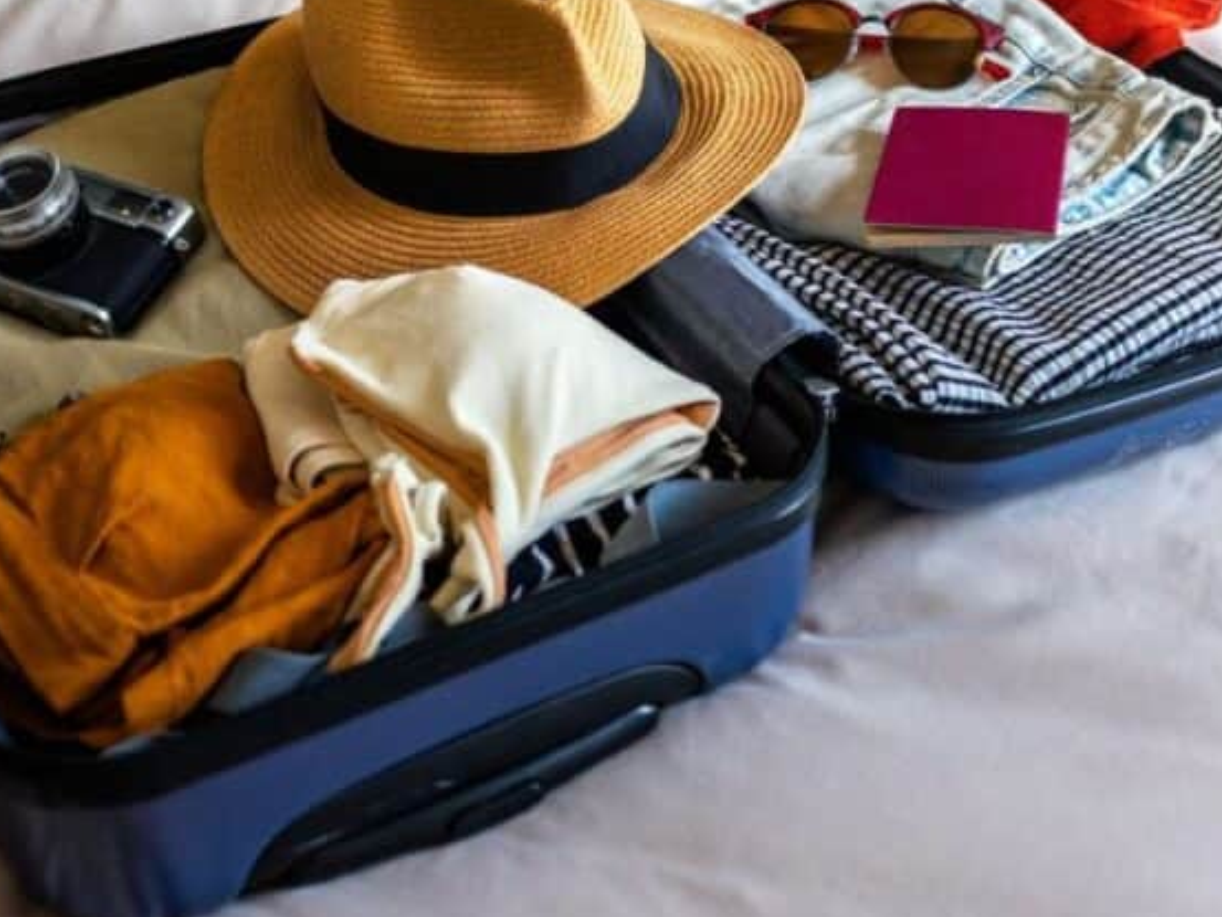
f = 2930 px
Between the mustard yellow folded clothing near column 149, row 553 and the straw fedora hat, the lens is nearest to the mustard yellow folded clothing.
